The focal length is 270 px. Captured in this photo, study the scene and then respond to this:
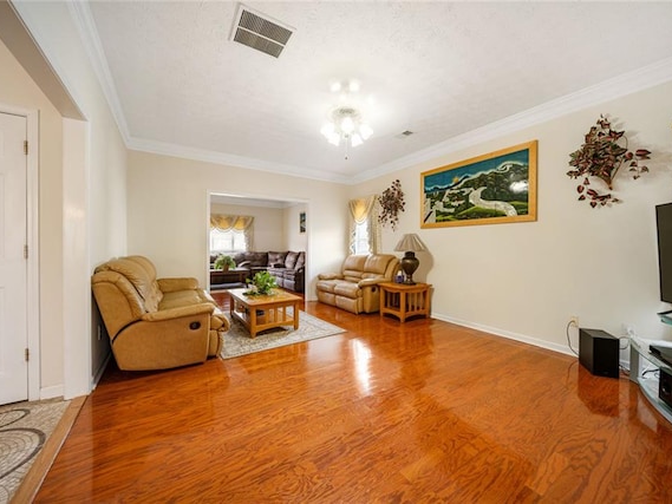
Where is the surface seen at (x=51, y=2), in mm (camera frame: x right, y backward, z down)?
(-1492, -1479, -1309)

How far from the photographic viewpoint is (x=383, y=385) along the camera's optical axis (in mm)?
2257

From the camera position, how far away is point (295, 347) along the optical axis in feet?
10.3

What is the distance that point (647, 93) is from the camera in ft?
7.74

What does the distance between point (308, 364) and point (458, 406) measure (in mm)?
1374

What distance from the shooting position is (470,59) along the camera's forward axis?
2.24m

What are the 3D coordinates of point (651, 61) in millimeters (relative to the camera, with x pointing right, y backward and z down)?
(2697, -2229, -1625)

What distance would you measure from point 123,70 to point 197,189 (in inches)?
88.0

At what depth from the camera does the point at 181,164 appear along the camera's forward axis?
4507 millimetres

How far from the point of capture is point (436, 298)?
435cm

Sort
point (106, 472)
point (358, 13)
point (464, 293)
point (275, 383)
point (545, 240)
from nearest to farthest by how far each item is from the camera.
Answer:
point (106, 472)
point (358, 13)
point (275, 383)
point (545, 240)
point (464, 293)

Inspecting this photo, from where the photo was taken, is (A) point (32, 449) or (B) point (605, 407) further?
(B) point (605, 407)

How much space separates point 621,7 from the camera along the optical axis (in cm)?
173

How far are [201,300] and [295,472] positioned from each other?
2623 mm

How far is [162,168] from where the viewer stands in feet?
14.4

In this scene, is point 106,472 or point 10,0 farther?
point 106,472

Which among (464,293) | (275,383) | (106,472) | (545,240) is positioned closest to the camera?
(106,472)

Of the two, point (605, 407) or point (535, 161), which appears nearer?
point (605, 407)

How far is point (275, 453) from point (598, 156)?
370cm

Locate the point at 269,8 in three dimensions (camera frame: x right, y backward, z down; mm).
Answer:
(-436, -1821, -1617)

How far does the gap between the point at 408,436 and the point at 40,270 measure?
2780mm

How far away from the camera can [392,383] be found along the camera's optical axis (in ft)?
7.52

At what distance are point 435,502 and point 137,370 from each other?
2521mm
